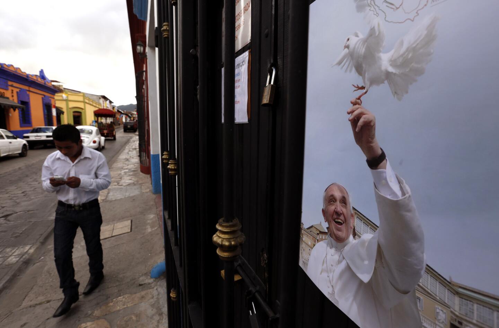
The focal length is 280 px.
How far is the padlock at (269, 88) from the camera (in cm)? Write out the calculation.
Endpoints: (273, 66), (266, 105)
Actual size ~ 12.4 cm
Apparent size = sqrt((273 - 266)**2 + (105 - 66)**2) = 40 px
Distance from the camera = focal length * actual size / apparent size = 280 * 12.4 / 40 = 86.8 cm
